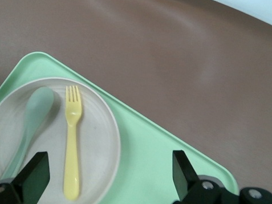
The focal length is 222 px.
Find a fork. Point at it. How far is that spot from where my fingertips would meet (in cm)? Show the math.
Where the fingertips would meet: pixel (111, 156), depth ≈ 16.4 cm
Fork: pixel (73, 142), depth ≈ 31.9 cm
Forward = object depth − fingertip depth = 31.9 − 16.4 = 15.5 cm
Right of the fingertips ≈ -6.5 cm
Down from the fingertips ≈ 3.5 cm
Straight-line distance = √(forward² + right² + down²) = √(15.5² + (-6.5)² + 3.5²) = 17.2 cm
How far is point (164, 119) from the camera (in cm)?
33.2
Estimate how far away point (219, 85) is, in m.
0.341
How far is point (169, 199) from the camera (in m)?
0.303
